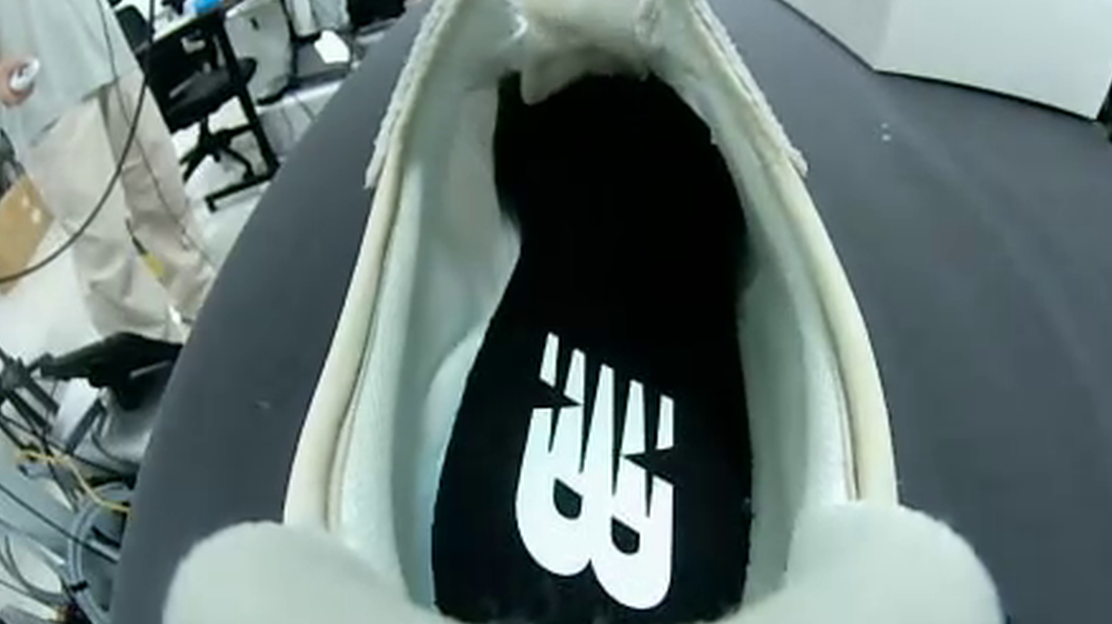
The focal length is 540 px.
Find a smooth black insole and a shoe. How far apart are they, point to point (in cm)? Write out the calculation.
Smooth black insole: pixel (590, 516), depth ≈ 9.5 cm
Shoe: pixel (613, 287), depth ≈ 12.7 cm
Offset in the image plane ≈ 4.7 cm
Depth offset = 12.7 − 9.5 = 3.2 cm
Straight-line distance = √(offset in the image plane² + depth offset²) = √(4.7² + 3.2²) = 5.7 cm
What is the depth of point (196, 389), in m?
0.162
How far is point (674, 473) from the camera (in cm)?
10.1
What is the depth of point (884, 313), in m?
0.175
